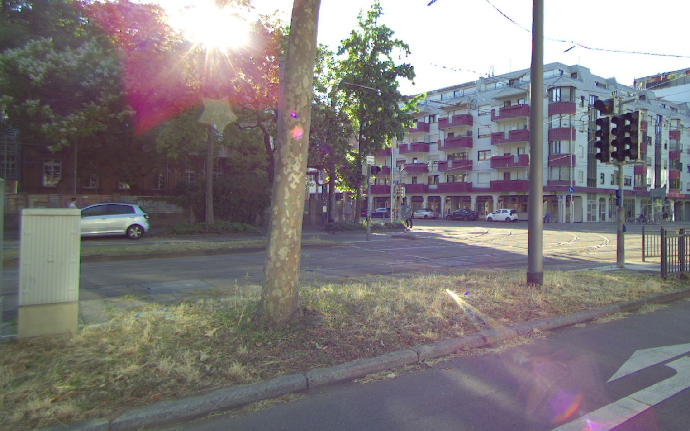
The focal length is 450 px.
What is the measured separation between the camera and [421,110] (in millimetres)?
62107

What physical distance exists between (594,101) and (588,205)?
150 ft

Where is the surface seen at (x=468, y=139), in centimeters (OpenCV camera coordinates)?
(1595, -940, 5596)

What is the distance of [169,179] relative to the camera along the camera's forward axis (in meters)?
44.1

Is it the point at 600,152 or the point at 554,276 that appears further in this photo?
the point at 600,152

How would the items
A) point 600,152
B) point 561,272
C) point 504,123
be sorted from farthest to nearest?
1. point 504,123
2. point 600,152
3. point 561,272

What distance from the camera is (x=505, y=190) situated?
52638 millimetres

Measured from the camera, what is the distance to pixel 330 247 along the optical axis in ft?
50.4

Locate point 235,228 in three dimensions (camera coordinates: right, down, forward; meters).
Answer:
(-5.58, 0.63, 23.29)

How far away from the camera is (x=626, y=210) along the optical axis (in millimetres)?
55995

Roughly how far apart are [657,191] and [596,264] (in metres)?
53.7

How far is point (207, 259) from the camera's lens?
11862mm

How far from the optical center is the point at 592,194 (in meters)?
51.1

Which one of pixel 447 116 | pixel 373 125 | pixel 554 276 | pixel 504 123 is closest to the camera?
pixel 554 276

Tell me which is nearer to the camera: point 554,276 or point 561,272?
point 554,276

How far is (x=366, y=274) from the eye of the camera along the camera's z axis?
8687 millimetres

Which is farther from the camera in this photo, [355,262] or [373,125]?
[373,125]

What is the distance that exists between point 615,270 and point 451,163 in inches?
1923

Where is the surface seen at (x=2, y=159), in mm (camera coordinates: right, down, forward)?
(-27340, -4329, 37567)

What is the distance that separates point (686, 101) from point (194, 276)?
83259mm

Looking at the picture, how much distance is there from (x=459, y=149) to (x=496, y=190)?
759 cm

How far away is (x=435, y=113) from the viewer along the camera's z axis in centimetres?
6531

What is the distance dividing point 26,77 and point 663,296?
1027 inches
